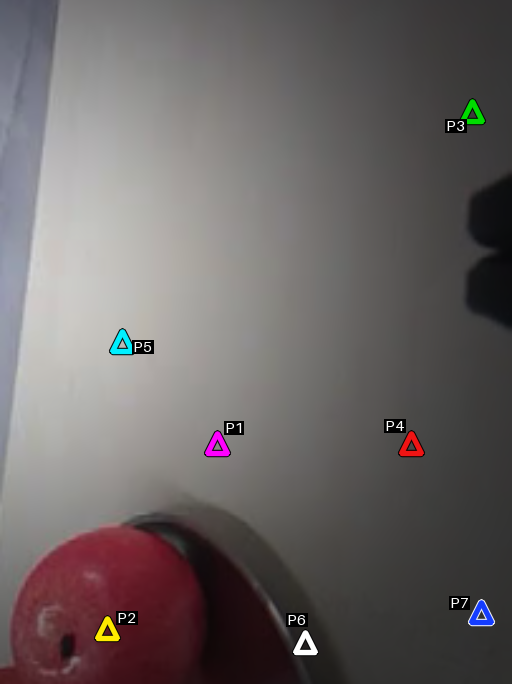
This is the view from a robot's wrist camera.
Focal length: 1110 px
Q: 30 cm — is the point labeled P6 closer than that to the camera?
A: no
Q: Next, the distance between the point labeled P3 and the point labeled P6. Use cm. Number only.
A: 21.5
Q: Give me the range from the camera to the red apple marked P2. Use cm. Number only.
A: 45.6
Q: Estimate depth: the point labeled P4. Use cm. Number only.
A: 39.3
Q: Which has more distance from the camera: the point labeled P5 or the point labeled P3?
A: point labeled P5
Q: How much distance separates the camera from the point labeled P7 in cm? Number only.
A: 36.6
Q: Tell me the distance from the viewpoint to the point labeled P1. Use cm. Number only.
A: 50.0
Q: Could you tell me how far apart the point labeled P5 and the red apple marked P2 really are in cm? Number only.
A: 16.7
